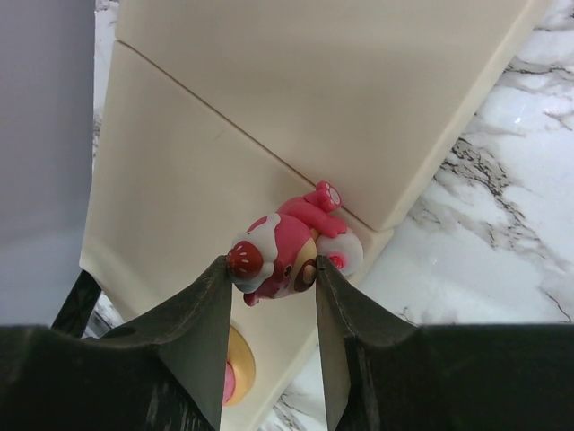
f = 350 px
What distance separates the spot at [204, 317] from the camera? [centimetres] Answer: 8.9 centimetres
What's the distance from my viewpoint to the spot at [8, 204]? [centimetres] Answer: 35.1 centimetres
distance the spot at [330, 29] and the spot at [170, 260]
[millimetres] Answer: 195 millimetres
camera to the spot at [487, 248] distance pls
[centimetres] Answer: 16.2 centimetres
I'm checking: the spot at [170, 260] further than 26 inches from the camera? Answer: no
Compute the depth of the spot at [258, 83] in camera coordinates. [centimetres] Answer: 19.0 centimetres
